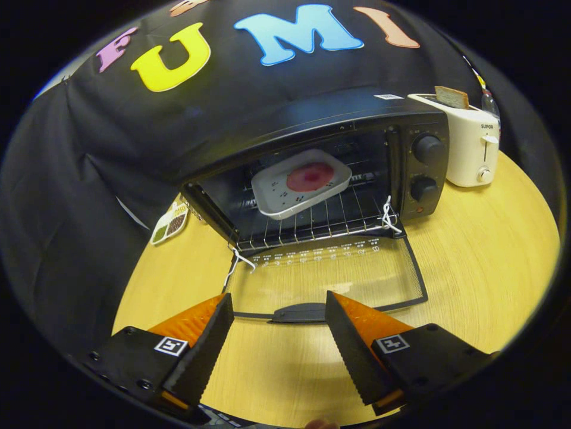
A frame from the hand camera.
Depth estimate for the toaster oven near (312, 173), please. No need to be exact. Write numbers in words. Thirty-two centimetres
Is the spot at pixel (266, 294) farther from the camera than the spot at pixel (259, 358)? Yes
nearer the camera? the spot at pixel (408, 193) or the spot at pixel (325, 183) The spot at pixel (408, 193)
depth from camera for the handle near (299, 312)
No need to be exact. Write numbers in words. Twenty-one centimetres
